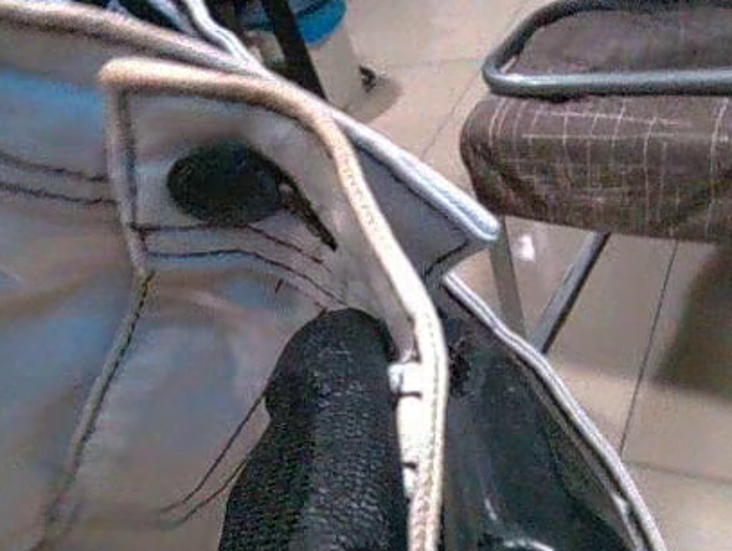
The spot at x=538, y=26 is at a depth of 96.7 cm.
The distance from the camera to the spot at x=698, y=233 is 77.6 cm.
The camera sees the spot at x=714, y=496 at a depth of 86.5 cm.
